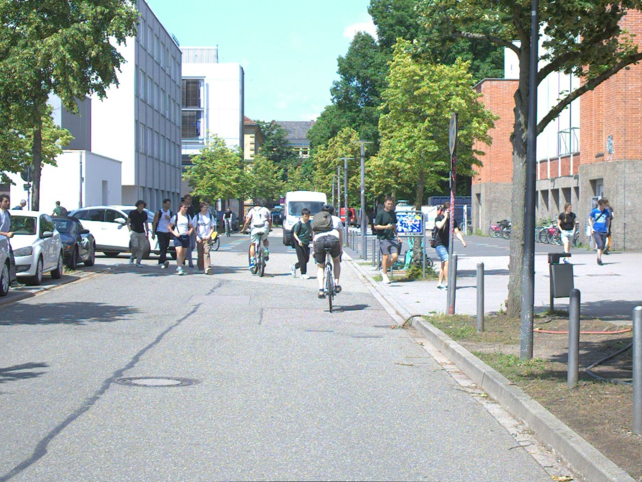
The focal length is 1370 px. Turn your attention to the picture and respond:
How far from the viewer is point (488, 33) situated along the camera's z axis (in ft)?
60.6

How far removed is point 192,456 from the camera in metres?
8.69

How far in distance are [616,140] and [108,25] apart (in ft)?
81.4

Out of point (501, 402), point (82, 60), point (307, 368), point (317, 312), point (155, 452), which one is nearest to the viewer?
point (155, 452)

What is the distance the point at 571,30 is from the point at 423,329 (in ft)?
16.8

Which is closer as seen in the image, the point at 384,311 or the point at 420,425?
the point at 420,425

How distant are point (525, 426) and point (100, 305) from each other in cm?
1336

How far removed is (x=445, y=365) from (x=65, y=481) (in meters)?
6.80

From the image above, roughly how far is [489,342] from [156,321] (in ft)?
19.3

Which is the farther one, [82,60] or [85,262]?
[85,262]

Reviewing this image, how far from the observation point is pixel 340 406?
11002 millimetres

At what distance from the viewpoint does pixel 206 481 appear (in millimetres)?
7866

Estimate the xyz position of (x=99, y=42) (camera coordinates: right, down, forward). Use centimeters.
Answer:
(-487, -432, 3014)

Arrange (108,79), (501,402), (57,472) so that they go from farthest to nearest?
(108,79) > (501,402) > (57,472)

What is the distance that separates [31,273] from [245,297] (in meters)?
4.49

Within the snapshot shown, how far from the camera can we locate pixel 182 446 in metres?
9.04

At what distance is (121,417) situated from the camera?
10.3 m

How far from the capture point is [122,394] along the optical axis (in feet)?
37.9

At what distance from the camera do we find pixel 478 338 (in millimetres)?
15620

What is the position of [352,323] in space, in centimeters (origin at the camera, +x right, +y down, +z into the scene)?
(46, 119, 1993)

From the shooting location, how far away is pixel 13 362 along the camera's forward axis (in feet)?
46.1

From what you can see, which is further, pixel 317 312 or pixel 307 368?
pixel 317 312

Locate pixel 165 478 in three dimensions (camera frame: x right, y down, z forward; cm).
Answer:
(-91, 137, 803)
